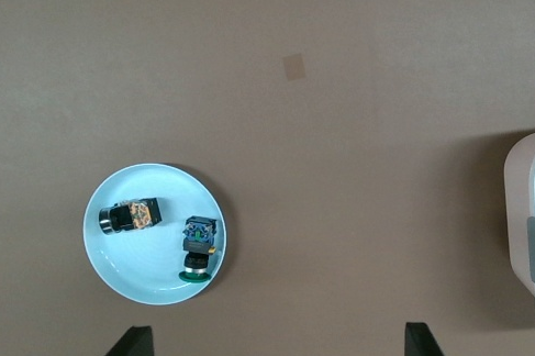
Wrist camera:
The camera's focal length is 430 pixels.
**Give me the width of the white plate, please. (Unit: cm)**
18.3 cm, roughly.

